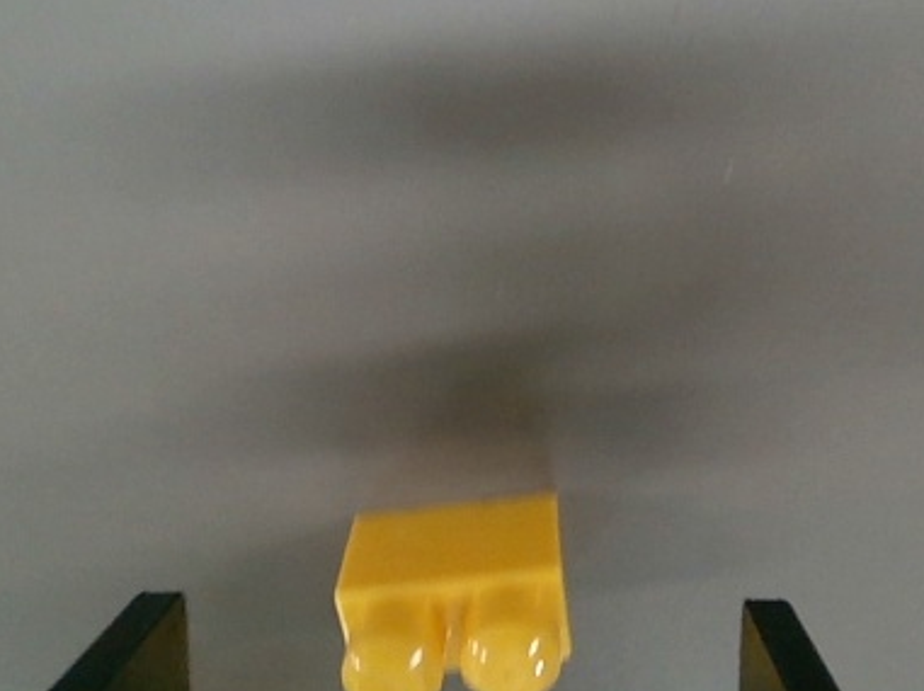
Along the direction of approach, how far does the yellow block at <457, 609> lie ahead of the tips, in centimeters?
The remaining forward travel before the fingers are even with the yellow block at <457, 609> is 9.2 centimeters.
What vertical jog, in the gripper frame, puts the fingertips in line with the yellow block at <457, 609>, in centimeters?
The gripper's vertical error to the yellow block at <457, 609>, expressed in its own frame, is 4.2 centimeters down.
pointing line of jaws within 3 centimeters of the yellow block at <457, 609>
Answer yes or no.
no
